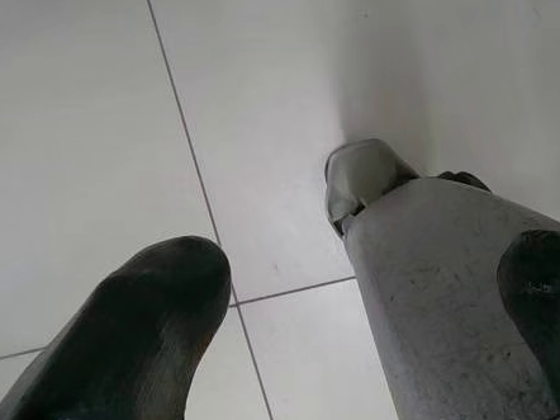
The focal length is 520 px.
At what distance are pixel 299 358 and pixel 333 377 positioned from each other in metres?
0.051

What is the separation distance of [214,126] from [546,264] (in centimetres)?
55.7

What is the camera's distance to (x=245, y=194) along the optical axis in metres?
0.621

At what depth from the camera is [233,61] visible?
60.0 centimetres

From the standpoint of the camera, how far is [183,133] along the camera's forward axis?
0.618m

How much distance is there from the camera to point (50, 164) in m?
0.646

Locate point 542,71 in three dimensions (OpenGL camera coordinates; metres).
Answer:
(0.300, 0.158, -0.568)

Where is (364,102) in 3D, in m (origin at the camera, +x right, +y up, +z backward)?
(0.097, 0.123, -0.589)

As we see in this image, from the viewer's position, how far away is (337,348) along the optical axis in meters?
0.655

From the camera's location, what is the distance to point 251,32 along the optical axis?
1.946ft

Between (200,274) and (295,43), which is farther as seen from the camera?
(295,43)

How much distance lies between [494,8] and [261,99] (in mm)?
280

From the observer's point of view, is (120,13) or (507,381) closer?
(507,381)

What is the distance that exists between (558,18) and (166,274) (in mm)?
620

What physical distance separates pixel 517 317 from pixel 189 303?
61 millimetres

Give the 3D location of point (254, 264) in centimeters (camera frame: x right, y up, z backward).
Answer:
(-3.1, -6.7, -63.4)

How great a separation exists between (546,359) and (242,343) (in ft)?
1.999

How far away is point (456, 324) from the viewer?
0.384ft

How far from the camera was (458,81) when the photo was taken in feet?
1.890

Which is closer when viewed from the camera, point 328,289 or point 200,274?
point 200,274

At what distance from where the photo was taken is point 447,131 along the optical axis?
1.919 ft
